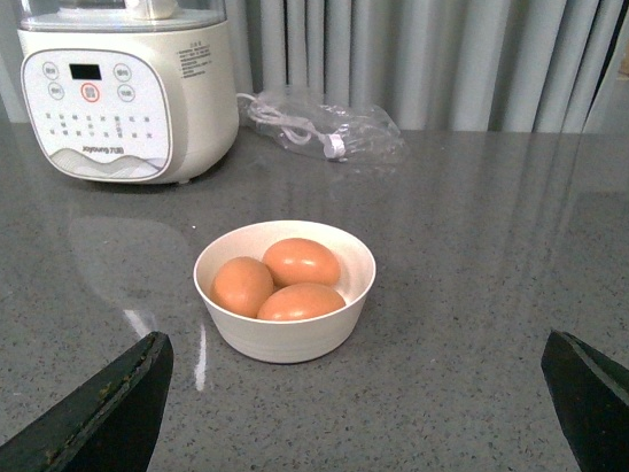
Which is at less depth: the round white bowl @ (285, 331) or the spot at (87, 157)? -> round white bowl @ (285, 331)
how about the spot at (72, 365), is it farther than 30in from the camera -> Nope
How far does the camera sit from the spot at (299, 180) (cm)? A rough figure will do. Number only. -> 54
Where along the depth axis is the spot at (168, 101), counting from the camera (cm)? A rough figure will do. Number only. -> 45
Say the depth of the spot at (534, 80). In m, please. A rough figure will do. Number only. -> 0.69
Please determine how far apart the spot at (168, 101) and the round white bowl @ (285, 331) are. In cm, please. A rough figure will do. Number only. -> 29
